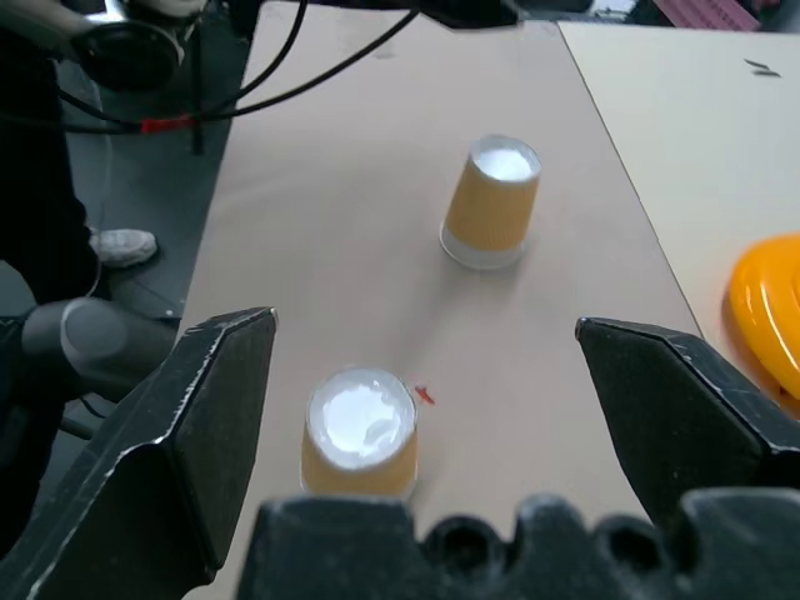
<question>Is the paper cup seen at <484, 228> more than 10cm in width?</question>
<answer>no</answer>
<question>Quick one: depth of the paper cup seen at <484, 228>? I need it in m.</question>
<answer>0.368</answer>
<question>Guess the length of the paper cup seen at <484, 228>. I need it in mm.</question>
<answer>100</answer>
